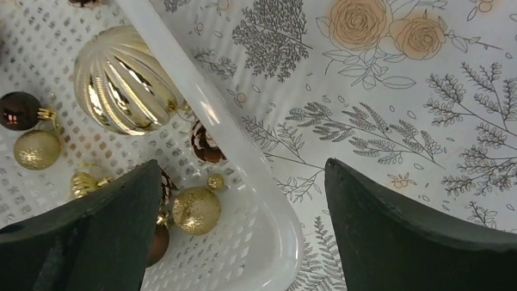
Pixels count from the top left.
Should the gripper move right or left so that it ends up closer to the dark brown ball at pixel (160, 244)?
Left

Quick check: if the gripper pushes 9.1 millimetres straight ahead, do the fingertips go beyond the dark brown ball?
Nope

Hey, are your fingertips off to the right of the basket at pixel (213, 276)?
Yep

